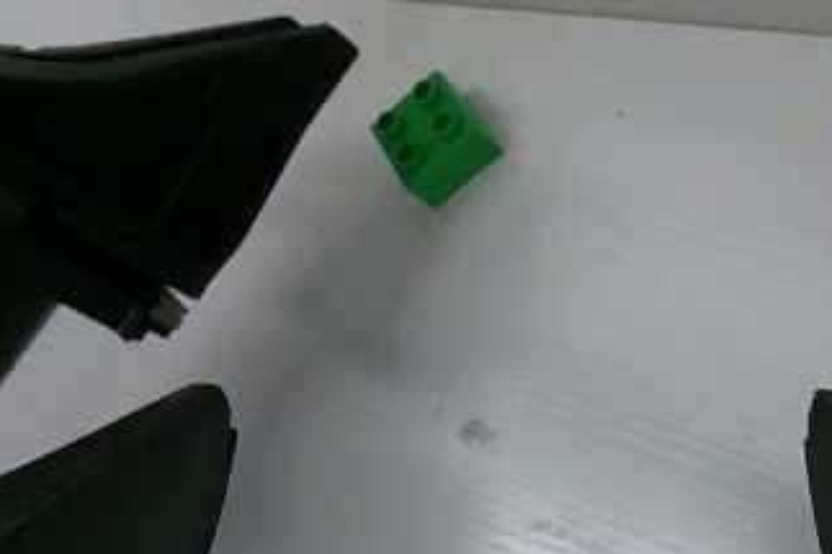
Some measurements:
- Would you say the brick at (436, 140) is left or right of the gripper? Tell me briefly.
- Left, that's it.
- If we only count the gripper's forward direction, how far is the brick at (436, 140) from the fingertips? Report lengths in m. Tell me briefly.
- Estimated 0.171 meters.
